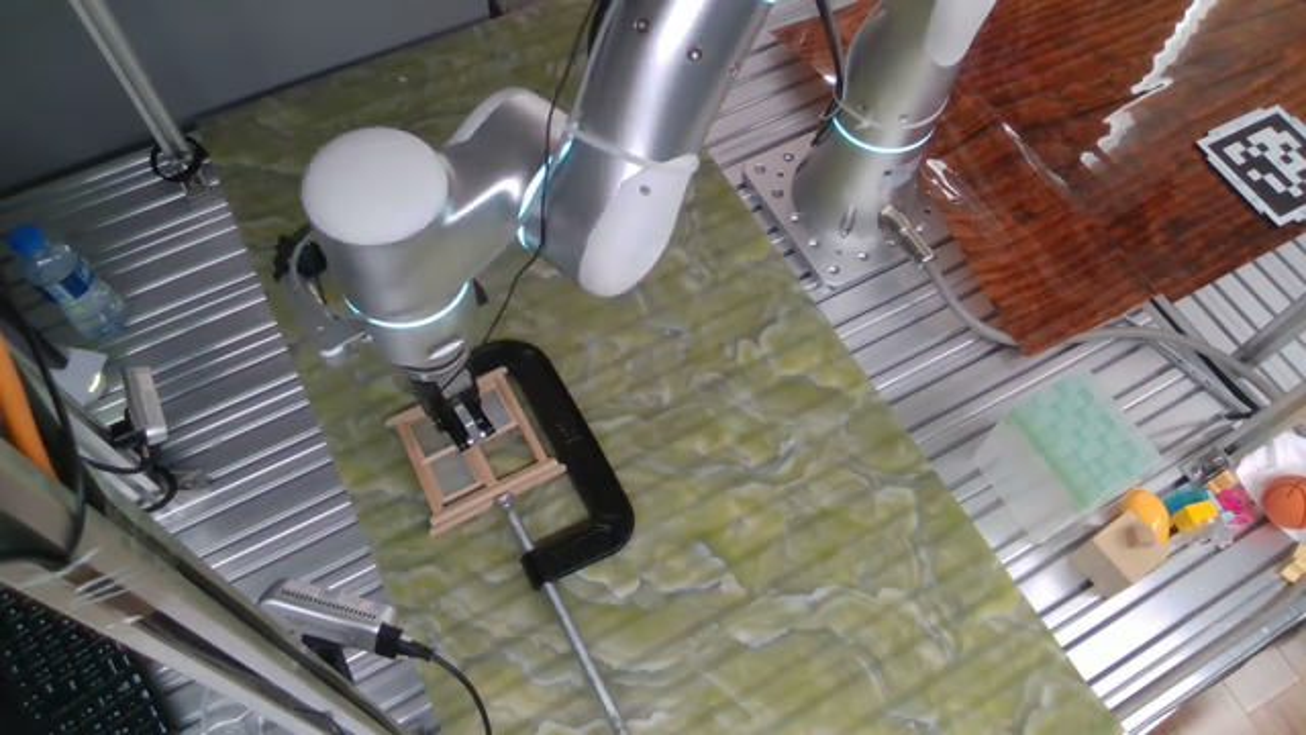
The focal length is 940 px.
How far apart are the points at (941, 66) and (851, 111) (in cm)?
11.8
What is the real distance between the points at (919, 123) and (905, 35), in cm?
12.7
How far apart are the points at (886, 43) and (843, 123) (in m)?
0.131
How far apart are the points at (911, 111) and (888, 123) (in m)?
0.028
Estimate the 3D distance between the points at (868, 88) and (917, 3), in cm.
13.1
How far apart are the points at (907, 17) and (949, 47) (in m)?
0.058
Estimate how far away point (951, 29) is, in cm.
91.2
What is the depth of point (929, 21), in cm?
90.9
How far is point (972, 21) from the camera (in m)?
0.924
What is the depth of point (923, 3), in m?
0.896
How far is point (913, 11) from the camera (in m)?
0.913
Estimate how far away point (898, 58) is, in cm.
97.2
